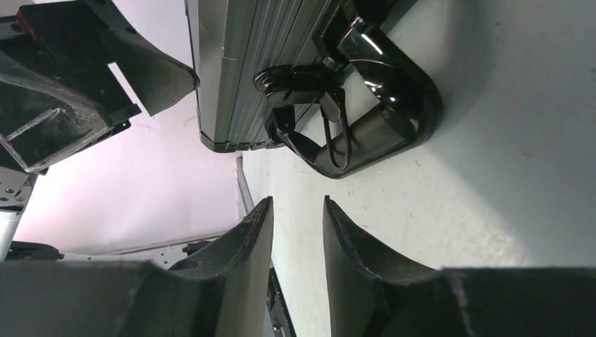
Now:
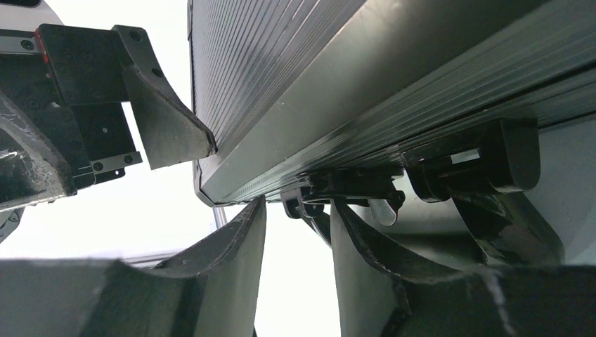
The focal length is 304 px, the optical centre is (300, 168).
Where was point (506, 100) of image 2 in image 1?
out of view
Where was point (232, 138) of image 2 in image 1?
[199, 58]
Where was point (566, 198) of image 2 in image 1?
[447, 52]
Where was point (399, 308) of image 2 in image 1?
on the gripper
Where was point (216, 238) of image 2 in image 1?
on the gripper
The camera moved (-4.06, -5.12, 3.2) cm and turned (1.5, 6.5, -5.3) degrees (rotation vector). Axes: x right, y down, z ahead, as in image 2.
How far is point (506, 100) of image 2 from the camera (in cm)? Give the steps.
In image 1: out of view, so can't triangulate
Depth by eye ≈ 6.4 cm
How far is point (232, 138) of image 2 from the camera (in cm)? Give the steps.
In image 1: (199, 58)
Lens distortion: small
Corrected for the turn = (199, 58) rotated by (-1.5, -6.5, 5.3) degrees = (171, 52)
Parallax in y = 52 − 138 = -86 px
Pixels from centre = 52 − 168 = -116 px
Depth = (focal length × move down − pixels from centre × move ahead) / parallax = (304 × (-5.12) − (-116) × 3.2) / (-86) = (-1556.48 − (-371.2)) / (-86) = -1185.28 / (-86) = 13.8 cm
